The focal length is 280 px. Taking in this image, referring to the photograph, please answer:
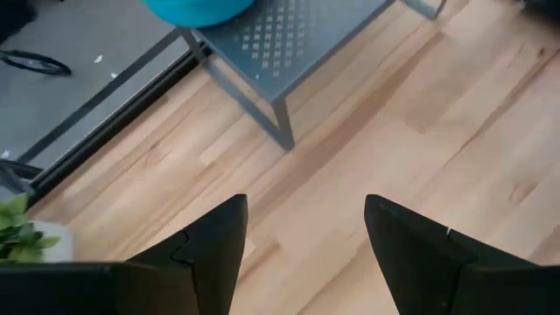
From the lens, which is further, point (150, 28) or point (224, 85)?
point (150, 28)

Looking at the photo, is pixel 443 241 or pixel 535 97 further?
pixel 535 97

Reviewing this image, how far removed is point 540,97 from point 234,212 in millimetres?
478

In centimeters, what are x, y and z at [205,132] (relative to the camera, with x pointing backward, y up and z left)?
(-43.9, 4.3, 12.0)

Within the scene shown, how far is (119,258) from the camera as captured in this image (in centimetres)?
39.8

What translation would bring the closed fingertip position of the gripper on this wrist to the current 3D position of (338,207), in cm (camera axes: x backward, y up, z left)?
(-26.6, -4.4, -6.4)

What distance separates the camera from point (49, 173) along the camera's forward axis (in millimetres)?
441

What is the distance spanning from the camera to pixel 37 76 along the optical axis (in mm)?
1668

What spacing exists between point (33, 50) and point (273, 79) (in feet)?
7.240

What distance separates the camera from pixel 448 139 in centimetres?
38.1

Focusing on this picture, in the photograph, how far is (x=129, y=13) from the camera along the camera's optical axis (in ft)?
5.645

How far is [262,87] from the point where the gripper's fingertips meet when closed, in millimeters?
185

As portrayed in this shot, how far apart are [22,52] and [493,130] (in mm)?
1970

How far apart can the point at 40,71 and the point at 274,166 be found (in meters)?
1.902

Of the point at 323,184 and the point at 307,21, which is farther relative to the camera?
the point at 323,184

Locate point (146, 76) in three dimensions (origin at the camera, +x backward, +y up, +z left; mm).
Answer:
(-1550, 461, 748)

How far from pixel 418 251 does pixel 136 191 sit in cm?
43.6

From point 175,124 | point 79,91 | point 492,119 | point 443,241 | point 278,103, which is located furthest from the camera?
point 79,91

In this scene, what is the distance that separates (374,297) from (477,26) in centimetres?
42.2

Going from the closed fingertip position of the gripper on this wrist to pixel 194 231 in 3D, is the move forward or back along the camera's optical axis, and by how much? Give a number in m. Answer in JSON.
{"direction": "back", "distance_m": 0.036}

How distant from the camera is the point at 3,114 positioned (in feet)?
5.299

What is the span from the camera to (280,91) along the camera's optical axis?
265 mm

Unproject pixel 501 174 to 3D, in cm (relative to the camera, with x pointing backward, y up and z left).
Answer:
(-35.8, -1.8, -28.0)

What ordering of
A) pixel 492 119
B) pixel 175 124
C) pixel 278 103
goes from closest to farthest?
pixel 278 103 → pixel 492 119 → pixel 175 124

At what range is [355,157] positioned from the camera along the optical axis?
1.289 feet

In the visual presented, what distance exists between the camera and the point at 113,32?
1691 millimetres

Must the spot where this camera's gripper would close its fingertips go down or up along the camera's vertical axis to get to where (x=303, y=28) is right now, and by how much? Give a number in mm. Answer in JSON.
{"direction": "up", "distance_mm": 151}
